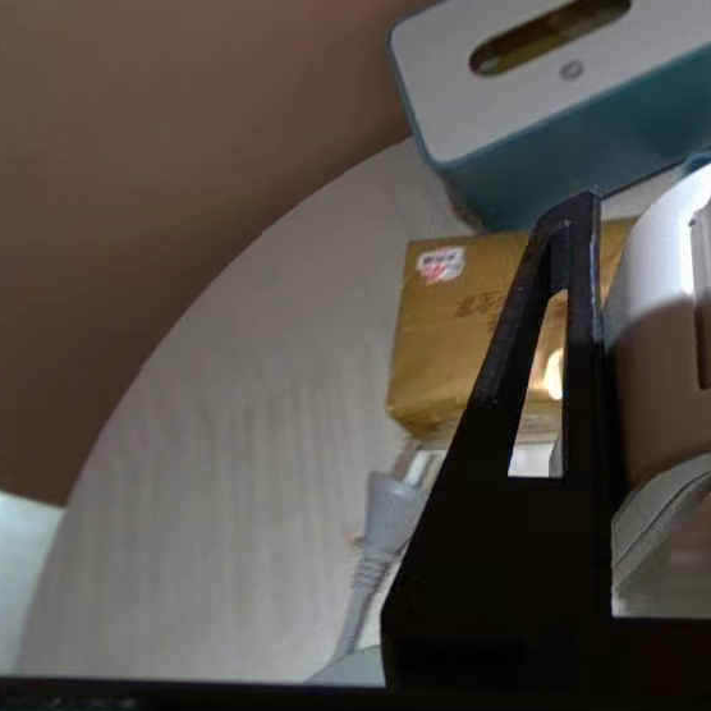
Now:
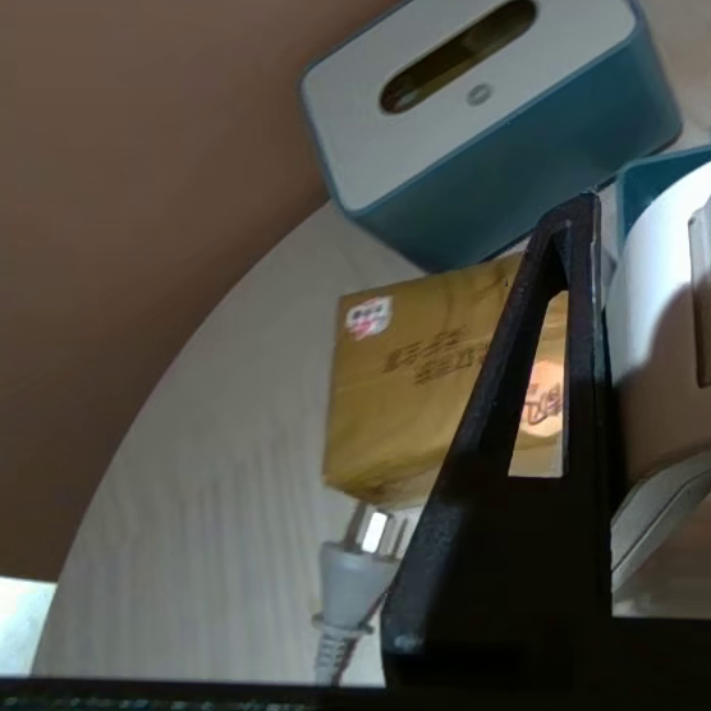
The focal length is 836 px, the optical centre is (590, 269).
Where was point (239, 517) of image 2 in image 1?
[271, 442]
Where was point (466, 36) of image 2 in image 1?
[553, 16]
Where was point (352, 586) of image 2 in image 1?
[396, 513]
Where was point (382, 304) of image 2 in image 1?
[456, 253]
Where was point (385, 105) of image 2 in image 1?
[473, 67]
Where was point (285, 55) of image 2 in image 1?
[377, 7]
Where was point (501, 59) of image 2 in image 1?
[593, 41]
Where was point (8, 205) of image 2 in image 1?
[88, 112]
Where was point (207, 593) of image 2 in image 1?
[235, 511]
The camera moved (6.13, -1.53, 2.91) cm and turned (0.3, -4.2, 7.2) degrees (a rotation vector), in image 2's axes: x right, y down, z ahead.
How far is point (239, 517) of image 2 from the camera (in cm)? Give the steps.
Same point in image 1: (271, 442)
Lens distortion: small
With the camera's turn undone = (271, 442) rotated by (-0.3, 4.2, -7.2) degrees = (363, 476)
Shift in x = 363 − 239 = 124 px
Pixels from centre = 363 − 590 = -227 px
Depth = (focal length × move right − pixels from centre × move ahead) ÷ shift = (836 × 6.13 − (-227) × 2.91) ÷ 124 = (5124.68 − (-660.57)) ÷ 124 = 5785.25 ÷ 124 = 46.7 cm
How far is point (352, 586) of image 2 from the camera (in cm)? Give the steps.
Same point in image 1: (396, 513)
Lens distortion: small
With the camera's turn undone = (396, 513) rotated by (-0.3, 4.2, -7.2) degrees = (491, 533)
Shift in x = 491 − 352 = 139 px
Pixels from centre = 491 − 590 = -99 px
Depth = (focal length × move right − pixels from centre × move ahead) ÷ shift = (836 × 6.13 − (-99) × 2.91) ÷ 139 = (5124.68 − (-288.09)) ÷ 139 = 5412.77 ÷ 139 = 38.9 cm
